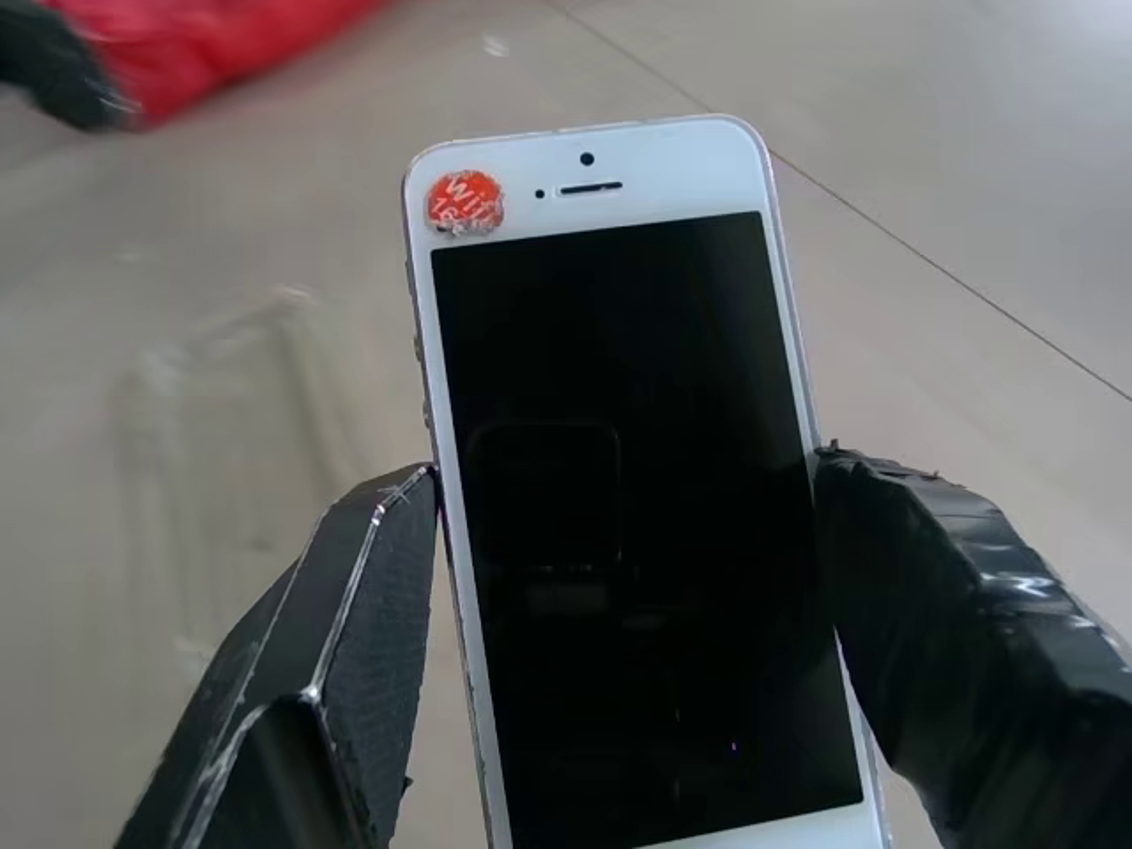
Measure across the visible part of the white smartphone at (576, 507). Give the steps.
True size ≈ 5.2 cm
Opposite edges: (446, 526), (808, 475)
Size in pixels = sqrt((808 - 446)^2 + (526 - 475)^2) = 366 px
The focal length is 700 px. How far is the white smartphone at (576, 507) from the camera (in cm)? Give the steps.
Depth = focal length * true size / size in pixels = 700 * 5.2 / 366 = 9.9 cm
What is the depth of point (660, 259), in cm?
10.9
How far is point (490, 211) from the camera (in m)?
0.110
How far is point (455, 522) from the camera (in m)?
0.100
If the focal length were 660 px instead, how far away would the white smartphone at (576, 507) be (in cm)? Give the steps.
Depth = focal length * true size / size in pixels = 660 * 5.2 / 366 = 9.4 cm
